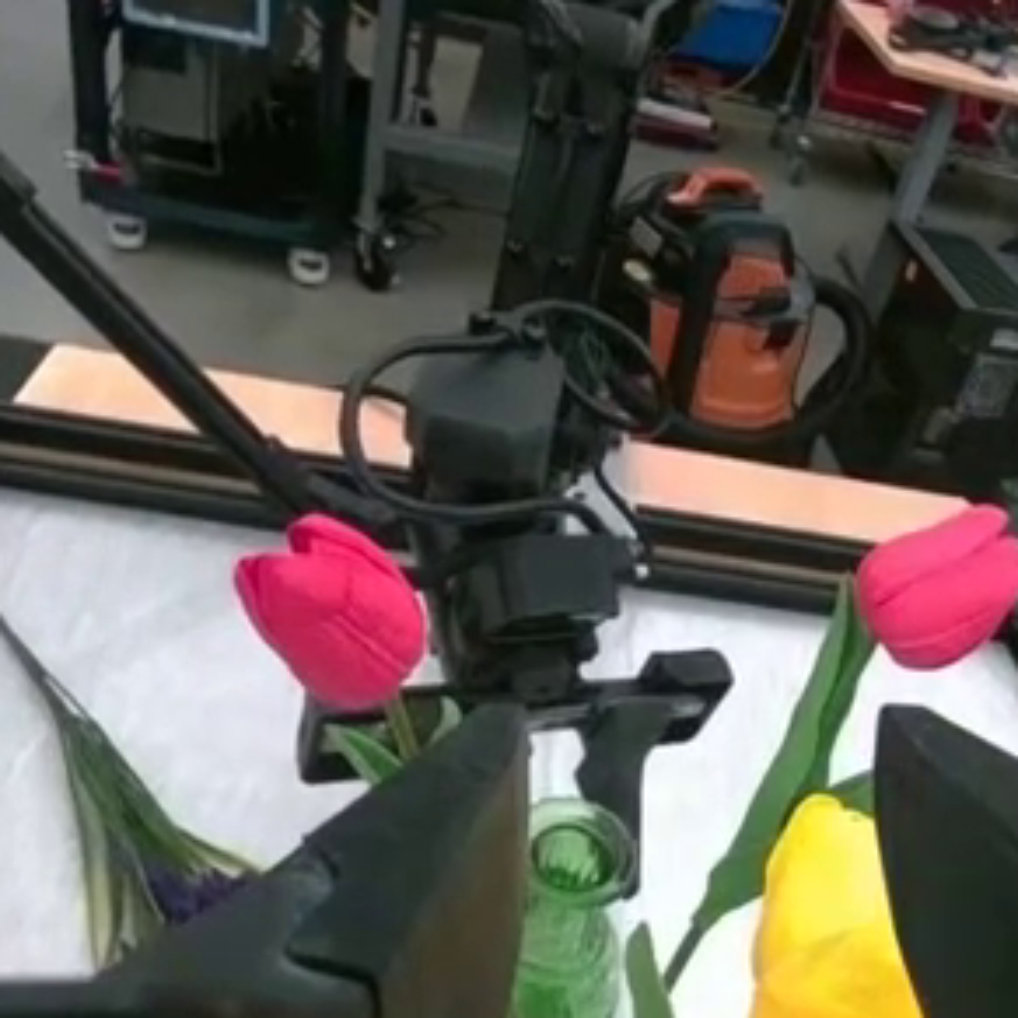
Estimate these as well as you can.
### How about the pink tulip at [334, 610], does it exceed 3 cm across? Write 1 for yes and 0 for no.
1

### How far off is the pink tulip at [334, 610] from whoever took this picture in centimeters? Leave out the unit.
24.6

